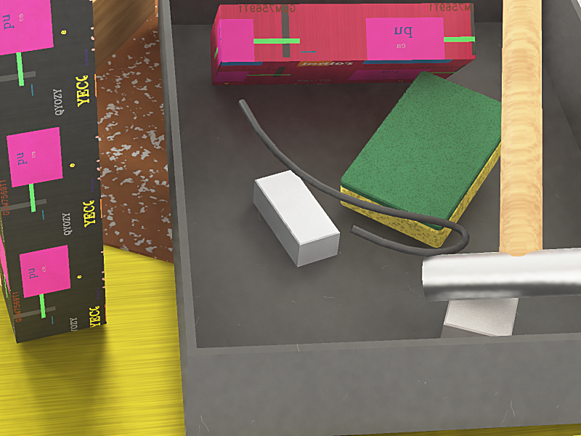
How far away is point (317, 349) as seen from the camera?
66.7cm

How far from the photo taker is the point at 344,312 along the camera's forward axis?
2.575ft

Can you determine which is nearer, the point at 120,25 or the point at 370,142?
the point at 370,142

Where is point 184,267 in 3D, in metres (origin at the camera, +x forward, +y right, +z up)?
(0.704, -0.059, -0.027)

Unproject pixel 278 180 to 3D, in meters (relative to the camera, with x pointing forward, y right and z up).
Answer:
(0.837, -0.008, 0.025)

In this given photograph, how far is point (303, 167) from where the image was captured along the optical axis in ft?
2.888

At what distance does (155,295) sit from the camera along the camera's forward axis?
79.1cm

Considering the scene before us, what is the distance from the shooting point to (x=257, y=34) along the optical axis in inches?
33.47

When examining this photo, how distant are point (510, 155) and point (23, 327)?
30.6cm

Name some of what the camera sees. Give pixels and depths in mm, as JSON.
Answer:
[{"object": "sponge", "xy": [428, 156], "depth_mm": 834}]

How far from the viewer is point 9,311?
0.754m

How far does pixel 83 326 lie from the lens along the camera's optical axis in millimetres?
762

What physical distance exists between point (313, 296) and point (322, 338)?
1.36 inches

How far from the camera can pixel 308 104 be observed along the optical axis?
931 millimetres

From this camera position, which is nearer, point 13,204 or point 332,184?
point 13,204

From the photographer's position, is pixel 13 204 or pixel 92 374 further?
pixel 92 374

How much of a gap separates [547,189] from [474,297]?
0.174 m

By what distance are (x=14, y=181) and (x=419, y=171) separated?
0.915 feet
